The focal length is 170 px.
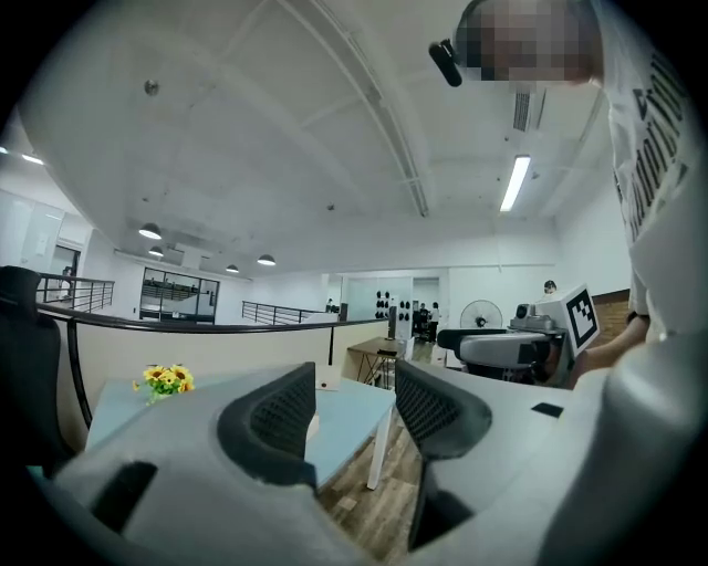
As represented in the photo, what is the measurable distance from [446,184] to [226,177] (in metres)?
4.36

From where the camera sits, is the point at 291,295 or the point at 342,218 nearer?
the point at 342,218

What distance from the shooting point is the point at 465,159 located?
1.95 metres

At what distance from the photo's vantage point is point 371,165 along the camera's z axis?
2.58m

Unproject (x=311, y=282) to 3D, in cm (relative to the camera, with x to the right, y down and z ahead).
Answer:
(-133.9, 9.4, 531.7)

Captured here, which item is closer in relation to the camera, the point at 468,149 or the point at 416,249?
the point at 468,149

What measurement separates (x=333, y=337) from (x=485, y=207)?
3960 millimetres

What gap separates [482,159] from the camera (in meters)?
1.83

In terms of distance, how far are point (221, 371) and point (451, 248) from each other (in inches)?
154.79

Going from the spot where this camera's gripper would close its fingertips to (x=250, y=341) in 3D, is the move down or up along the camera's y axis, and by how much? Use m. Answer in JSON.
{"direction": "down", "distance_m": 0.331}

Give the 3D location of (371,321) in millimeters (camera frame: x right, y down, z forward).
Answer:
(278, 626, 2444)

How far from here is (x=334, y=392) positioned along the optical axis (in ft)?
2.54

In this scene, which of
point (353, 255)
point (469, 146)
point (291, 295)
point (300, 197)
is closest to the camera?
point (469, 146)

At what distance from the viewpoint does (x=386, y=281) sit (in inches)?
223.93

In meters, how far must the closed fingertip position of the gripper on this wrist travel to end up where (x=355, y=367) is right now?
2.18

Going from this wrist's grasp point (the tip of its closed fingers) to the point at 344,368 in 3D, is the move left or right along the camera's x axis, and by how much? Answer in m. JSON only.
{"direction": "left", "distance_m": 0.100}

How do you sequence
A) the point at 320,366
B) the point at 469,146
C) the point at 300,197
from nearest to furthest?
the point at 320,366 → the point at 469,146 → the point at 300,197

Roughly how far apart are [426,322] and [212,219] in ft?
25.82

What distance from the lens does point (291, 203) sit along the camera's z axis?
377.4 centimetres

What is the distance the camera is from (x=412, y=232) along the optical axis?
144.38 inches

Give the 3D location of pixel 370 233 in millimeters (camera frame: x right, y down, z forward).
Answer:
(450, -1186, 4201)

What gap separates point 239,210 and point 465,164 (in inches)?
204.24

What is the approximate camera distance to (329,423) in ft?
1.70

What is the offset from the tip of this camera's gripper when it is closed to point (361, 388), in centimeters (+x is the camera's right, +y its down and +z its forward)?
(4.1, 56.6, 73.4)

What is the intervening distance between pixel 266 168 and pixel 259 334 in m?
3.15

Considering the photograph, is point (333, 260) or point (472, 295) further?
point (333, 260)

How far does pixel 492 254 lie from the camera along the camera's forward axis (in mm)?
2724
